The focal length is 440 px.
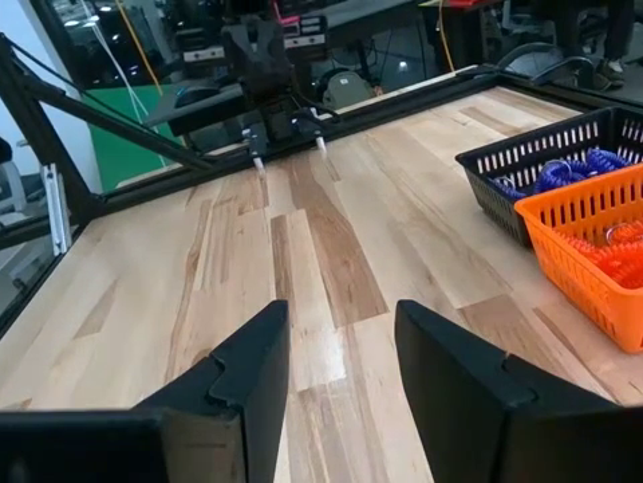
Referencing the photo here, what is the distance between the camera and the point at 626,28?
2800 millimetres

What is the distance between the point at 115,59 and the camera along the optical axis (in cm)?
338.1

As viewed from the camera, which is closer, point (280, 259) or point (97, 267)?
point (280, 259)

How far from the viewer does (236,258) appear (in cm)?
47.1

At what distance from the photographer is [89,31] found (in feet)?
10.780

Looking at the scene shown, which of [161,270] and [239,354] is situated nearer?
[239,354]

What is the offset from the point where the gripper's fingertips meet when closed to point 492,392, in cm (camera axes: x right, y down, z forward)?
(1.8, 0.3, -4.6)

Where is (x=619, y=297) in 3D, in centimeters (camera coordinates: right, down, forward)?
(14.8, 2.8, 22.0)

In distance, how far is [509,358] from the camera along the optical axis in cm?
7.4

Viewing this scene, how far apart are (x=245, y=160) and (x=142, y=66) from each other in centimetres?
329.9

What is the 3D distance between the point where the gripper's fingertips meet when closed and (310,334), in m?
0.232

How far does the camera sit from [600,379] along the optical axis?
241 mm

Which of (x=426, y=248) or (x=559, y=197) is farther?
(x=426, y=248)

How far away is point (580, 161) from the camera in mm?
409

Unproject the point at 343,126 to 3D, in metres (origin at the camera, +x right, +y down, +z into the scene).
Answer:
(0.036, -0.191, 0.729)

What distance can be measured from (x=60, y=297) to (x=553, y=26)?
3.205 metres

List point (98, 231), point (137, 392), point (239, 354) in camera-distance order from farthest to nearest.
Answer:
point (98, 231)
point (137, 392)
point (239, 354)

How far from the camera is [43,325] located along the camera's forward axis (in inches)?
18.34

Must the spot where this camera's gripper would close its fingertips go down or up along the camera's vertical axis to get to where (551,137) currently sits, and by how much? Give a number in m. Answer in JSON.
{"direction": "up", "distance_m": 0.114}

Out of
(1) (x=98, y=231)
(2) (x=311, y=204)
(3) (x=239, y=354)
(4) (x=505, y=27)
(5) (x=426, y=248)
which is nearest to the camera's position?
(3) (x=239, y=354)

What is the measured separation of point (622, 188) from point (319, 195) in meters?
0.325

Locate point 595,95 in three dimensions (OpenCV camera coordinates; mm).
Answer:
(338, -180, 546)

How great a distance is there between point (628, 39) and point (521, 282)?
3380mm

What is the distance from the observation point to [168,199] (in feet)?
2.315

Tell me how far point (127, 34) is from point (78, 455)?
398.5 centimetres

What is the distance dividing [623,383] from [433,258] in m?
0.165

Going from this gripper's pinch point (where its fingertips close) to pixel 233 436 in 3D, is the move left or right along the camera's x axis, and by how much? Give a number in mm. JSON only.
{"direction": "left", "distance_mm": 18}
